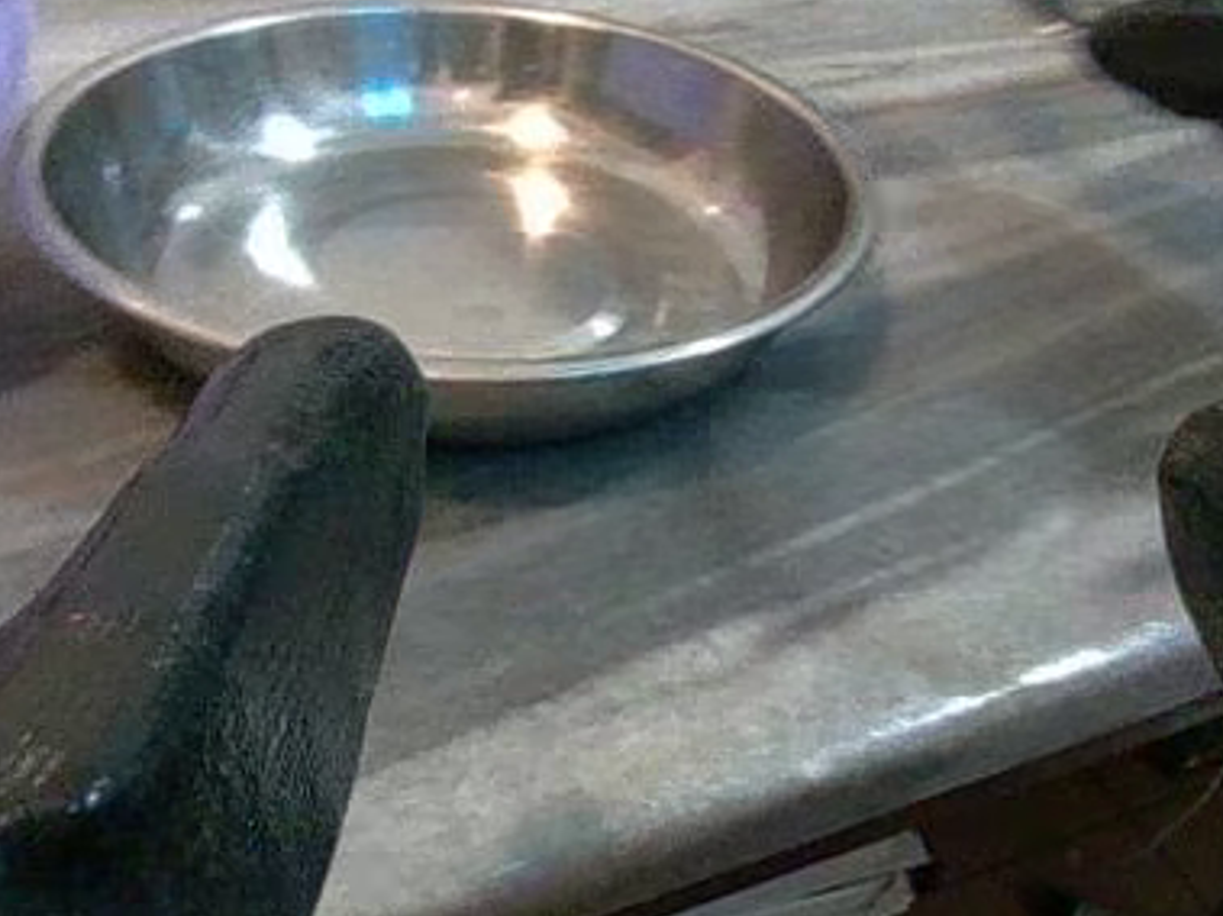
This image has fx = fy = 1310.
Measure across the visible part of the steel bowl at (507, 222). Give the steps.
Actual size ≈ 14.9 cm
Endpoints: (27, 222), (869, 222)
Size in the image = 869 - 27 = 842 px
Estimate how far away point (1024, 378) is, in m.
0.268
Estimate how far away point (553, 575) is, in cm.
20.4
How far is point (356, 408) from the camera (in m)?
0.088
